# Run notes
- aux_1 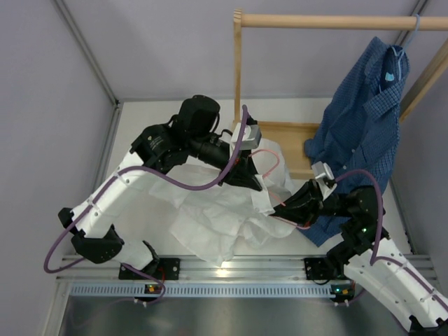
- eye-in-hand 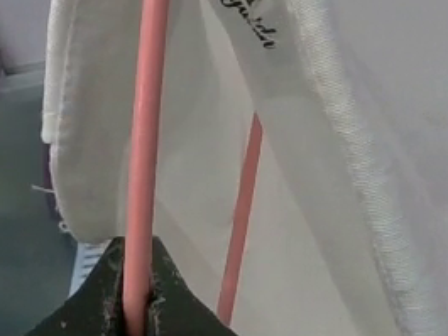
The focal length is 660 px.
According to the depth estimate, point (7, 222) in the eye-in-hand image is 64.3 cm from the camera.
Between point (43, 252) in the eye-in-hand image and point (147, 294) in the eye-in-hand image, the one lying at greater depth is point (43, 252) in the eye-in-hand image.
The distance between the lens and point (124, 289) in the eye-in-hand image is 11.1 cm.
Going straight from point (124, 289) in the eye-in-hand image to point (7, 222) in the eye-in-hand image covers 56.9 cm.
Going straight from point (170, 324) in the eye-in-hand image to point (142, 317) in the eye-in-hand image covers 0.8 cm.
